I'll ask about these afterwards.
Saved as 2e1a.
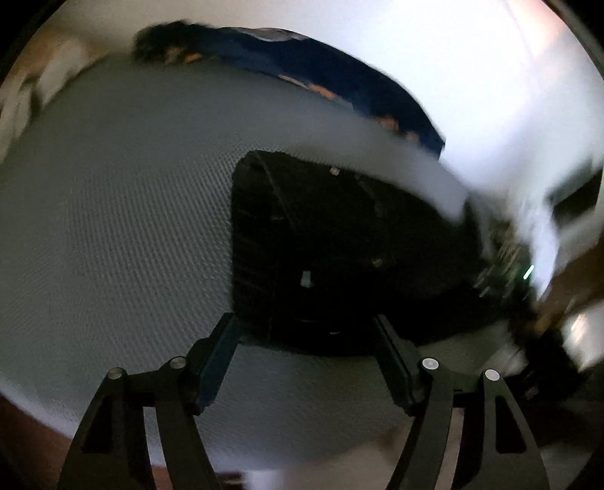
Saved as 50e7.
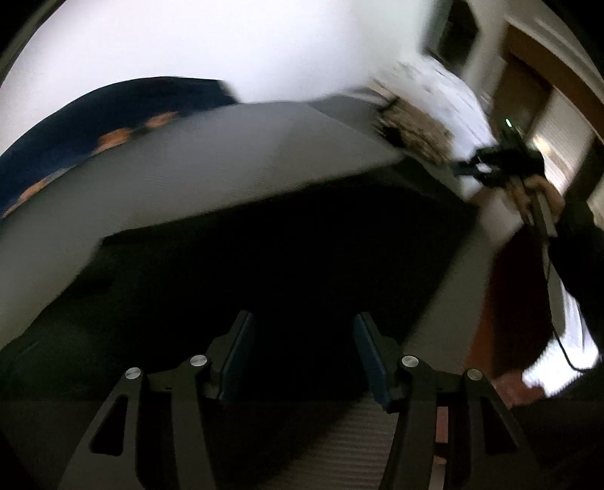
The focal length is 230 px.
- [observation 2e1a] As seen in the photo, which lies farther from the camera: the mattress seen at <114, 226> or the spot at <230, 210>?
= spot at <230, 210>
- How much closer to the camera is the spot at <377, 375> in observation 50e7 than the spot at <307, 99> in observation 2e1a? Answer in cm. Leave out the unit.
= 31.0
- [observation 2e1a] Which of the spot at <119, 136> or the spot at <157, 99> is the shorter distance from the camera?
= spot at <119, 136>
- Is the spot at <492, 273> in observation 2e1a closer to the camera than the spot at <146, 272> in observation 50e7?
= No.
